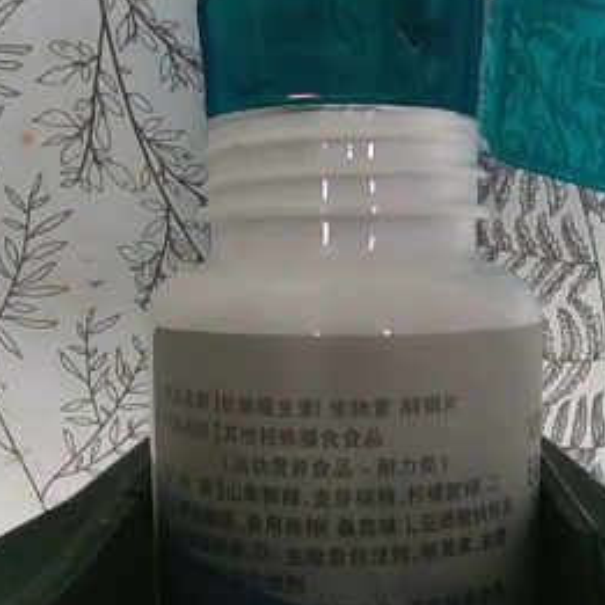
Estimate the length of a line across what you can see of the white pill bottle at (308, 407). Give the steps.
Physical span ≈ 4.7 cm
Opposite edges: (154, 407), (538, 407)
Apparent span = 538 - 154 = 384 px
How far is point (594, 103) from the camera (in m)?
0.121
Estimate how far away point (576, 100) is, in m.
0.122
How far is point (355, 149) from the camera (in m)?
0.106
